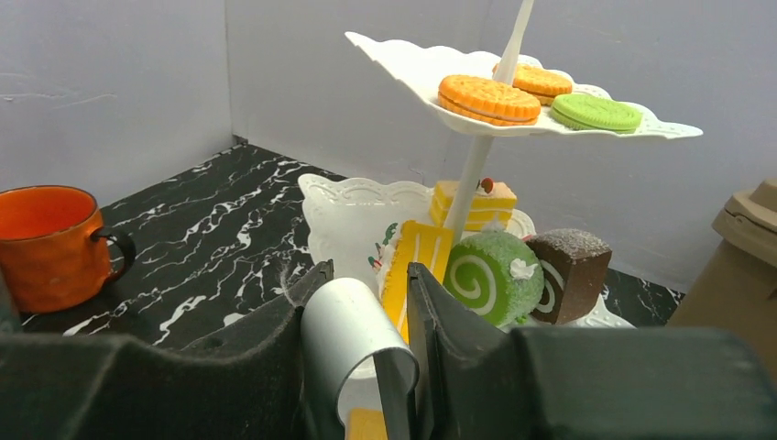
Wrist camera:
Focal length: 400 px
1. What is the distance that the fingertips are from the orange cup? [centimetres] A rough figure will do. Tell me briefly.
Around 32 centimeters, I'd say.
